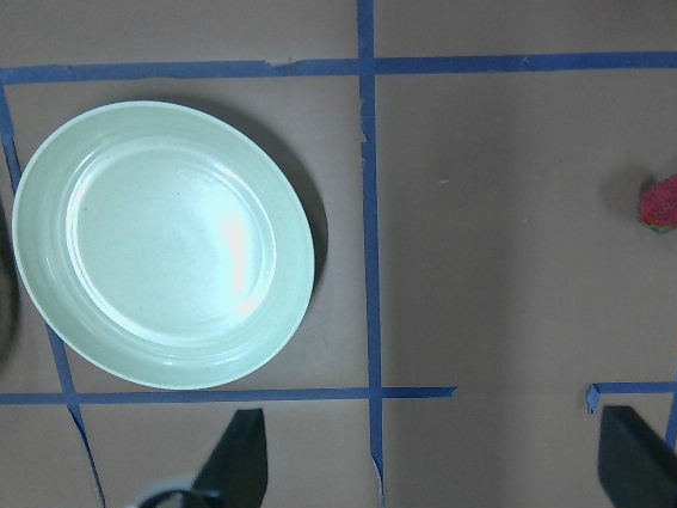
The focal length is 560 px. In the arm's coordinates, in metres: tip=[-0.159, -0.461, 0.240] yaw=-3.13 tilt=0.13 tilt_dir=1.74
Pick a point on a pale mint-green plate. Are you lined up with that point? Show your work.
Pale mint-green plate: pixel (162, 245)
Where the gripper would land: (408, 226)
Gap right in the image ≈ -0.170 m
Gap up in the image ≈ -0.009 m
Image right, in the arm's axes = (cos(yaw), sin(yaw)) = (cos(-3.13), sin(-3.13)) = (-1.000, -0.012)
Image up, in the arm's axes = (-sin(yaw), cos(yaw)) = (0.012, -1.000)
Move = gap right · image right + gap up · image up = -0.170 · (-1.000, -0.012) + (-0.009) · (0.012, -1.000) = (0.170, 0.011) m
Target = tip + move = (-0.159, -0.461) + (0.170, 0.011) = (0.011, -0.450) m
Length of the move = √(0.170² + 0.011²) = 0.170 m
Lined up (within 0.02 m)? 0.170 ≥ 0.02, so no
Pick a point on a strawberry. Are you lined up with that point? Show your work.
Strawberry: pixel (664, 203)
Where the gripper would land: (408, 226)
Gap right in the image ≈ 0.163 m
Gap up in the image ≈ 0.018 m
Image right, in the arm's axes = (cos(yaw), sin(yaw)) = (cos(-3.13), sin(-3.13)) = (-1.000, -0.012)
Image up, in the arm's axes = (-sin(yaw), cos(yaw)) = (0.012, -1.000)
Move = gap right · image right + gap up · image up = 0.163 · (-1.000, -0.012) + 0.018 · (0.012, -1.000) = (-0.163, -0.020) m
Target = tip + move = (-0.159, -0.461) + (-0.163, -0.020) = (-0.322, -0.481) m
Length of the move = √((-0.163)² + (-0.020)²) = 0.164 m
Lined up (within 0.02 m)? 0.164 ≥ 0.02, so no
